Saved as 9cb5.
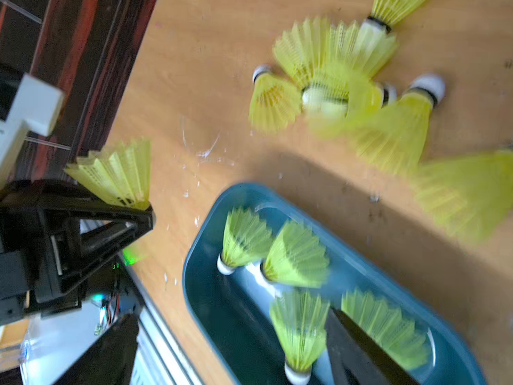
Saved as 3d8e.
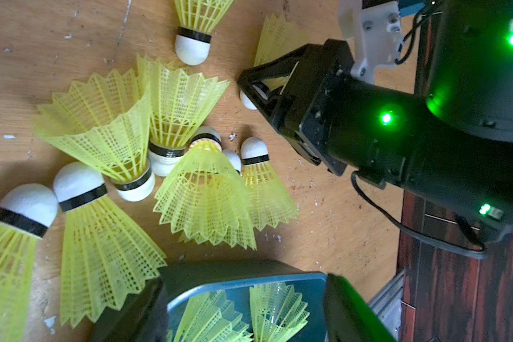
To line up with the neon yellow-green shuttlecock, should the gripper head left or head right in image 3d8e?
left
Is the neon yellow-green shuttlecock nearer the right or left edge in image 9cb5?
right
